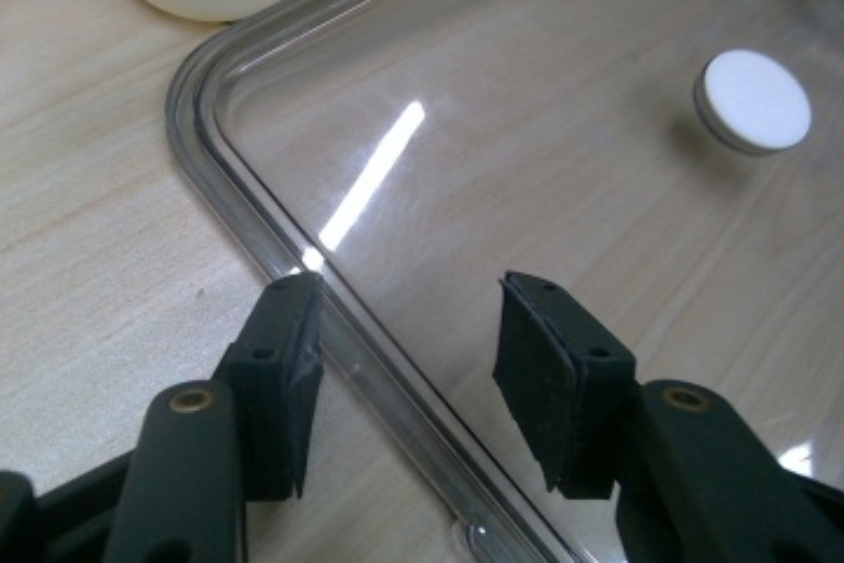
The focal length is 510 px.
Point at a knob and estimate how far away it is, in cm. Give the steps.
Position in the image: (751, 99)
Opposite edges: (702, 70), (804, 138)
Span in pixels = √((804 - 702)² + (138 - 70)²) = 123 px
Physical span ≈ 3.8 cm
Depth = focal length × physical span / span in pixels = 510 × 3.8 / 123 = 15.8 cm
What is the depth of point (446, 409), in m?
0.116
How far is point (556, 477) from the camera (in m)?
0.074
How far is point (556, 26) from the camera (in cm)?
18.3
